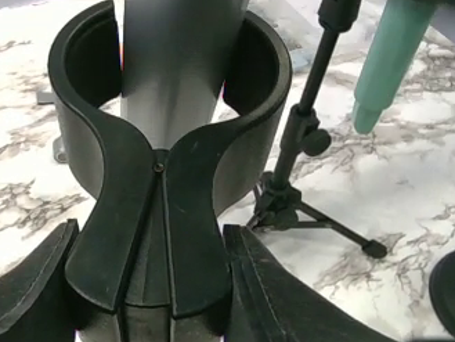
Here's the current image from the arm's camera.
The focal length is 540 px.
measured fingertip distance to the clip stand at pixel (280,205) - 32.1cm
